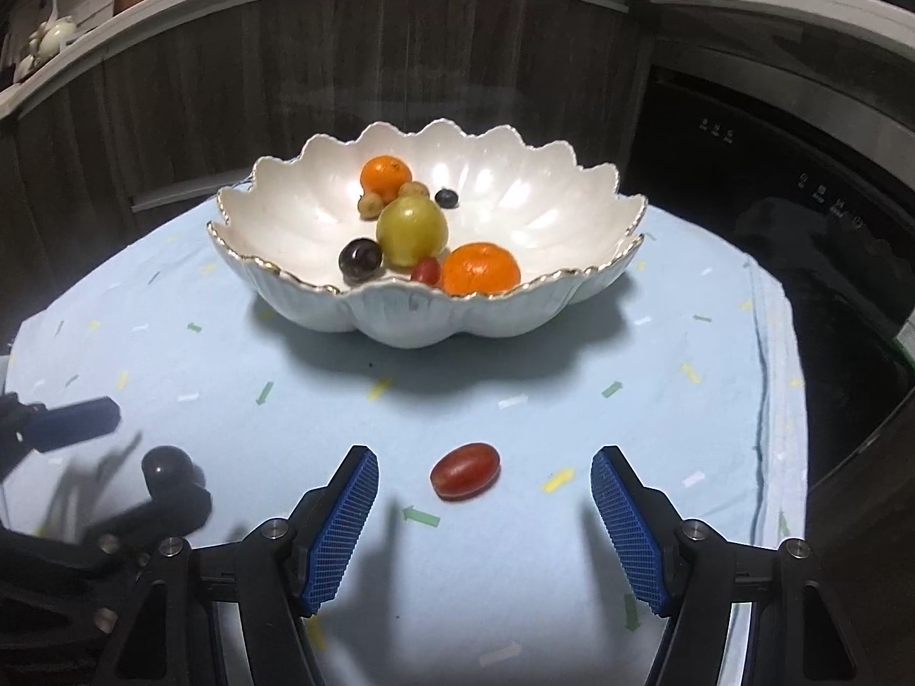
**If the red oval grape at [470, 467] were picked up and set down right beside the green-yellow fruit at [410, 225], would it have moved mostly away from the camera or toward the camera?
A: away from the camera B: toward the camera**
A: away from the camera

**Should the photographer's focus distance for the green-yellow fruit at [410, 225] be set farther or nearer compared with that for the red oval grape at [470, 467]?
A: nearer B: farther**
B: farther

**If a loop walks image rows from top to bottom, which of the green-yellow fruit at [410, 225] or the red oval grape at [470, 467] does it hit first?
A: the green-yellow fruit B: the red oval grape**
A: the green-yellow fruit

